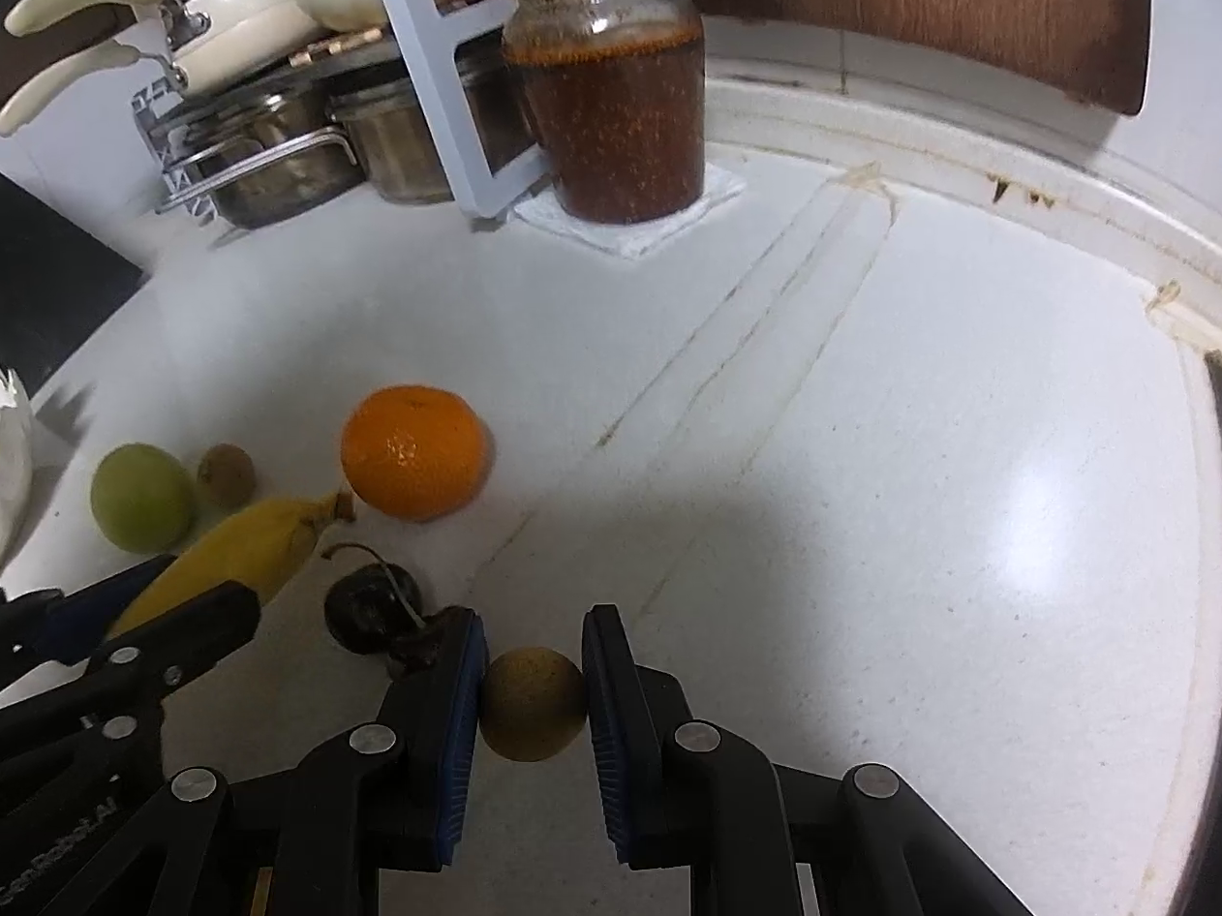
If the orange at (412, 445) were nudged slightly to the left from the camera's view, would the orange at (412, 445) and the jar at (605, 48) end up closer together or further apart?
Answer: further apart
To drag a cursor across this photo from the jar to the orange at (412, 445), which way would you move the mouse, right or left?
Answer: left
If the image is revealed gradually from the bottom up, which of the orange at (412, 445) or the jar appears last?
Answer: the jar
